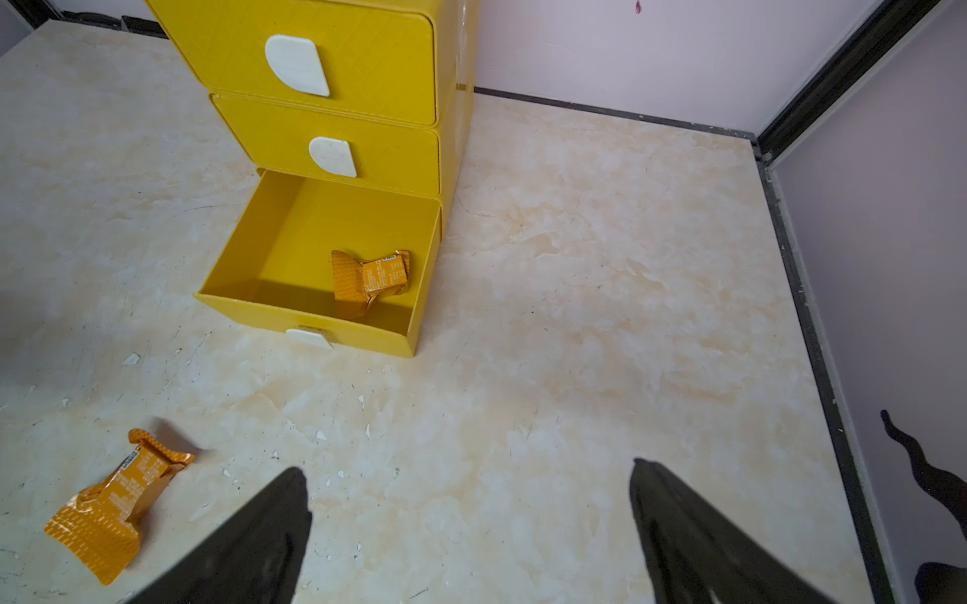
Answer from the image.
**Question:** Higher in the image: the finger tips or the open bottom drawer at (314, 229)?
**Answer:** the open bottom drawer at (314, 229)

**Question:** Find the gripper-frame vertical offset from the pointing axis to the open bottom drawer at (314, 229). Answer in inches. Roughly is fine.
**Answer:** down by 1

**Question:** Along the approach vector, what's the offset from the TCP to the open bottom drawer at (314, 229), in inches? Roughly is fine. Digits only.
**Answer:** 12

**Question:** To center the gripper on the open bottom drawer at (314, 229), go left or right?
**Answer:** left

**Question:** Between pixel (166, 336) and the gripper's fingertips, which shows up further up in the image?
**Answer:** pixel (166, 336)

